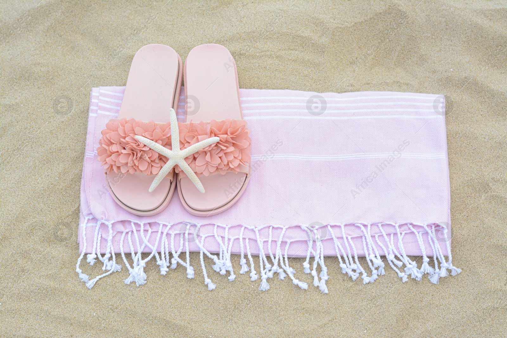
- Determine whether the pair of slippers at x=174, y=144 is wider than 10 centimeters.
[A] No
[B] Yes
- B
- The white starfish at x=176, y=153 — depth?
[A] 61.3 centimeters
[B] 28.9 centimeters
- A
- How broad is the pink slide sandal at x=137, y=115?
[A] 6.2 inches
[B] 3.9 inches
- B
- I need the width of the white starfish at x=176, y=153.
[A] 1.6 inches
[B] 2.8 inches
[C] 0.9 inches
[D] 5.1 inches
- D
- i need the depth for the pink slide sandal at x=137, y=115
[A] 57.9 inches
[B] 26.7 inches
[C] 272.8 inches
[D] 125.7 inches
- B
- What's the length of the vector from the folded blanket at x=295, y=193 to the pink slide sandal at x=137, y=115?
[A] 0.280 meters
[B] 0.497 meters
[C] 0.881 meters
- A
